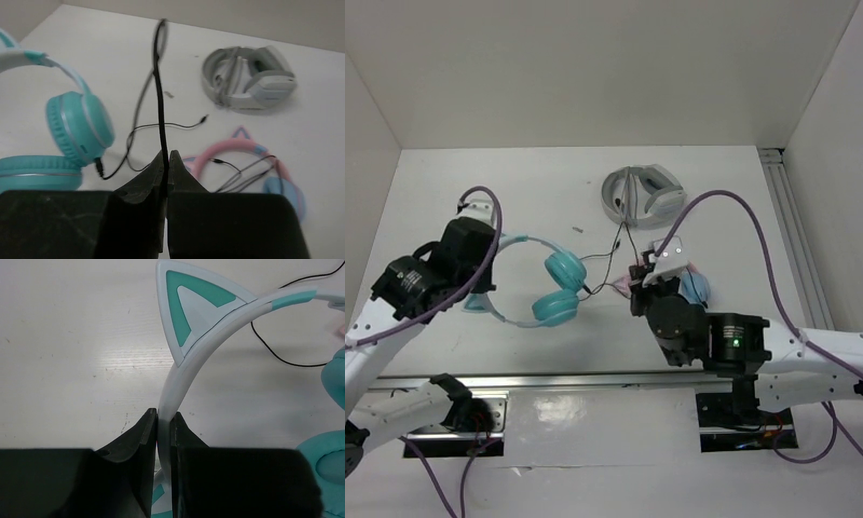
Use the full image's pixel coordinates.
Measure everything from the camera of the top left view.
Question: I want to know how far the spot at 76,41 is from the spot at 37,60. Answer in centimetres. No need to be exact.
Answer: 48 centimetres

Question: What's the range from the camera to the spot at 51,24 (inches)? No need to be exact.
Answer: 29 inches

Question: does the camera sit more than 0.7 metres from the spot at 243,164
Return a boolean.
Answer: false

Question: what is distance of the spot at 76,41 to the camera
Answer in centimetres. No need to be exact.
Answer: 67 centimetres

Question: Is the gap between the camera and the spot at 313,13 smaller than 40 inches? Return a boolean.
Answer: true

